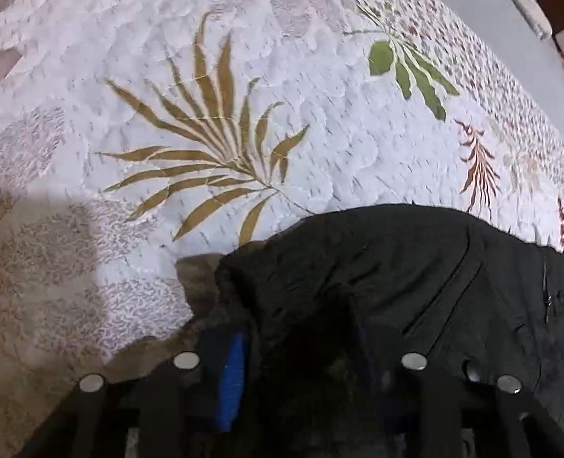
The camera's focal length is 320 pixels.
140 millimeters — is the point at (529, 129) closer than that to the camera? no
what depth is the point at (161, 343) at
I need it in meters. Looks like 0.10 meters.
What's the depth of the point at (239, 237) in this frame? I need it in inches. I'd say 5 inches.
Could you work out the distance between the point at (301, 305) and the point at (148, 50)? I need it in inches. It comes to 5 inches.
